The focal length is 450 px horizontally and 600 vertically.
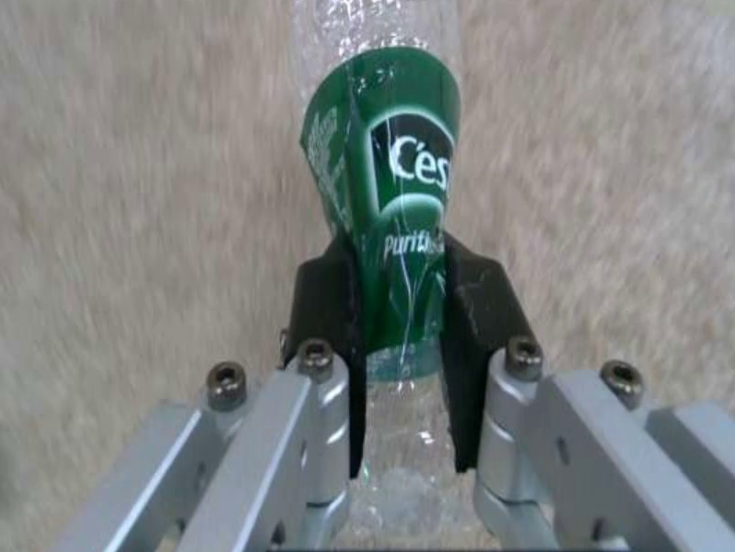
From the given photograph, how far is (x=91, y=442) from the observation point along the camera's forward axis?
16.2 centimetres

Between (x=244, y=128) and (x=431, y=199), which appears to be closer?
(x=431, y=199)

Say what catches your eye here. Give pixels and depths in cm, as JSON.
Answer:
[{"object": "small green-labelled bottle", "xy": [389, 204], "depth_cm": 10.6}]

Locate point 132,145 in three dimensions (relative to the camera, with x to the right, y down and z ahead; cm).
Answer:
(-10.4, -4.4, 19.4)

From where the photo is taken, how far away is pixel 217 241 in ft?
0.61

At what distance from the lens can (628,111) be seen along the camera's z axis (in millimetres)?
233

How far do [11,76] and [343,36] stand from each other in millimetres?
175

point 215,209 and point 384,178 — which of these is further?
point 215,209

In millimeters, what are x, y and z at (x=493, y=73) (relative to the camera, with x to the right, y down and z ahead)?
(64, -78, 229)

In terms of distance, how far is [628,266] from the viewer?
0.21m

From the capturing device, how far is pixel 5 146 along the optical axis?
0.614 ft

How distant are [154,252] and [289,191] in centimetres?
5.9

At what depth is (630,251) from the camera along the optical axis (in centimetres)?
21.1

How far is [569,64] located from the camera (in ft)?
0.78

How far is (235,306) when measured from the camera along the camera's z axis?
181mm

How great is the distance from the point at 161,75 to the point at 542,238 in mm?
185

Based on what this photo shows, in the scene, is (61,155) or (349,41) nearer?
(349,41)

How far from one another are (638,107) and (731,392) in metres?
0.11
